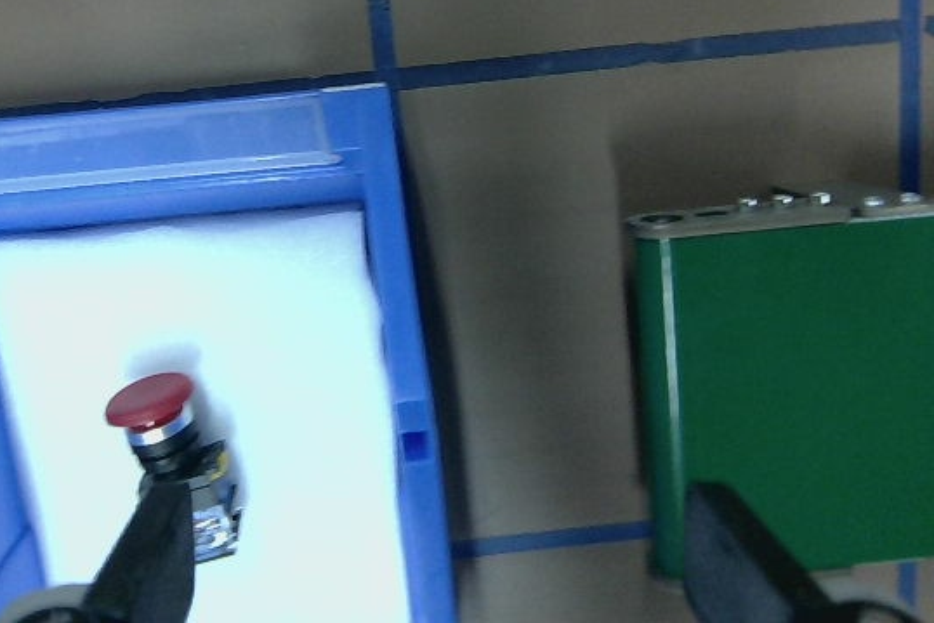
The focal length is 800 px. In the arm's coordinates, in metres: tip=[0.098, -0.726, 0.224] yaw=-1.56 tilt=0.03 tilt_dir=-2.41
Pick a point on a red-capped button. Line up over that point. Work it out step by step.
Red-capped button: at (153, 401)
Going straight down, the gripper lands at: (420, 355)
Error right in the picture ≈ -0.105 m
Error up in the picture ≈ -0.040 m
Picture right, in the arm's axes = (cos(yaw), sin(yaw)) = (cos(-1.56), sin(-1.56)) = (0.011, -1.000)
Picture up, in the arm's axes = (-sin(yaw), cos(yaw)) = (1.000, 0.011)
Move = error right × picture right + error up × picture up = -0.105 × (0.011, -1.000) + (-0.040) × (1.000, 0.011) = (-0.041, 0.105) m
Target = tip + move = (0.098, -0.726) + (-0.041, 0.105) = (0.057, -0.621) m
Distance to move = √((-0.041)² + 0.105²) = 0.113 m
Lined up already (within 0.02 m)? 0.113 ≥ 0.02, so no
